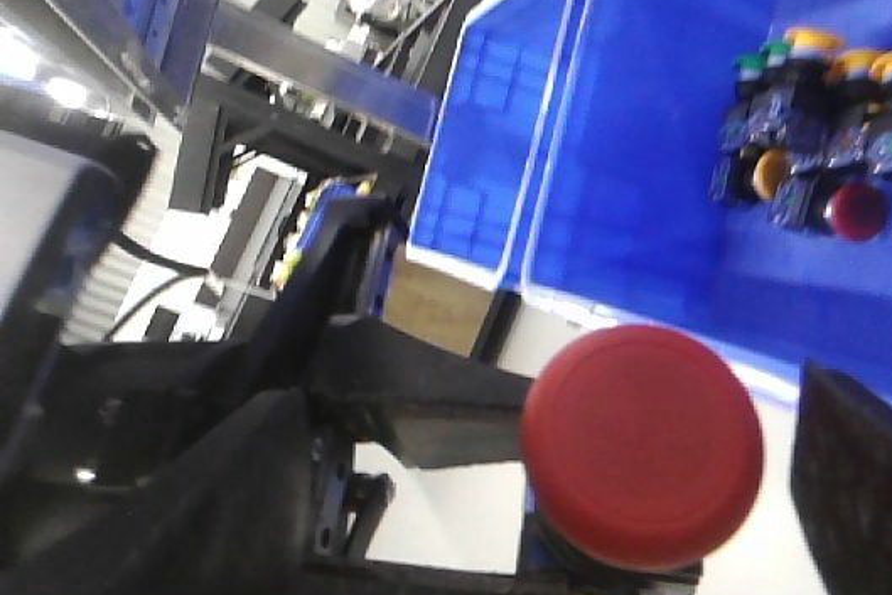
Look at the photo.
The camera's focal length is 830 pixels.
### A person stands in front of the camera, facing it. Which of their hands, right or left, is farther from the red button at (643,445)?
Right

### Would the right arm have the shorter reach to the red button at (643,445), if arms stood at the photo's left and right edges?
Yes

